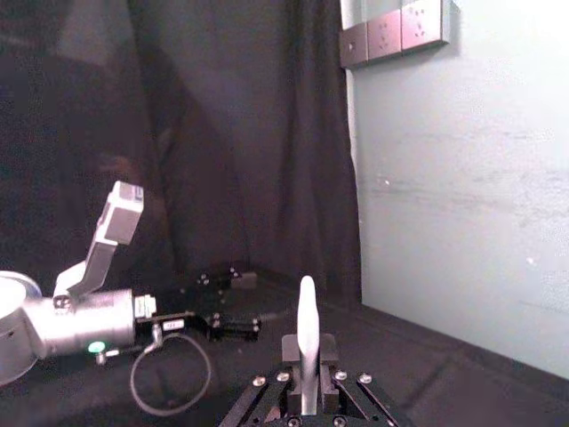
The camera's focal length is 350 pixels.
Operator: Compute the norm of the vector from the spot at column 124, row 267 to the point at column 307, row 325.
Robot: about 75.1 centimetres
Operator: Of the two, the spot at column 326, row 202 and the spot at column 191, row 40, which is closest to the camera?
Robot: the spot at column 191, row 40
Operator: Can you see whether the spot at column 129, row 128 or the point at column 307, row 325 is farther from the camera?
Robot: the spot at column 129, row 128
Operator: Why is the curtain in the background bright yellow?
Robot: The curtain is black, not yellow.
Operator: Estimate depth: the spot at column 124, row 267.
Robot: about 79.4 centimetres
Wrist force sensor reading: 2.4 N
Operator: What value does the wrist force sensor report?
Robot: It reports 2.4 N.
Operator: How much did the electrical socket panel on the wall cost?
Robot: The photo cannot reveal its price.
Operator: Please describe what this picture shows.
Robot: A gripper holds a slender white object upright above a dark surface, with another robotic arm on the left, a dark curtain behind, and a pale wall fitted with an electrical panel on the right.
